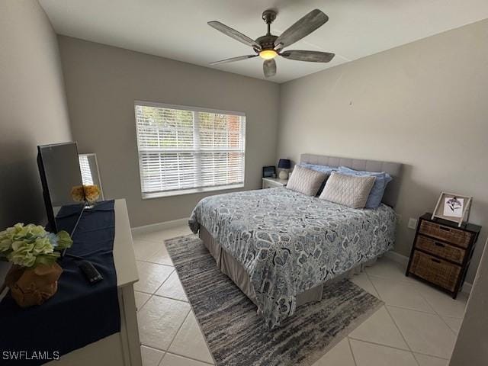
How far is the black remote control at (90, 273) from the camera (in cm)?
98.1
